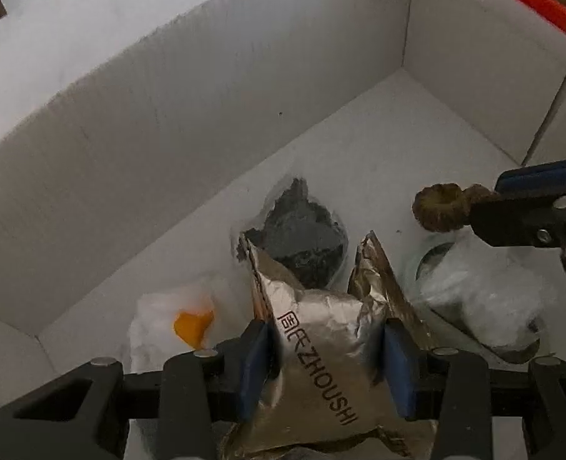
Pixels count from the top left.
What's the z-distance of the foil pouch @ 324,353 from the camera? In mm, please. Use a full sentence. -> The range from the camera to the foil pouch @ 324,353 is 138 mm.
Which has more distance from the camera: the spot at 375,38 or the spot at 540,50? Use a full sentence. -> Of the spot at 540,50 and the spot at 375,38, the one with the larger depth is the spot at 375,38.
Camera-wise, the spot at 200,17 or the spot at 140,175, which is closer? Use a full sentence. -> Between the spot at 200,17 and the spot at 140,175, the one that comes first in depth is the spot at 200,17.
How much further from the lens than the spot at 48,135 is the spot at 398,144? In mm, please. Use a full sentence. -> Depth-wise, the spot at 398,144 exceeds the spot at 48,135 by 94 mm.
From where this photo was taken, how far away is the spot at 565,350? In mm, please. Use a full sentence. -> The distance from the camera to the spot at 565,350 is 190 mm.
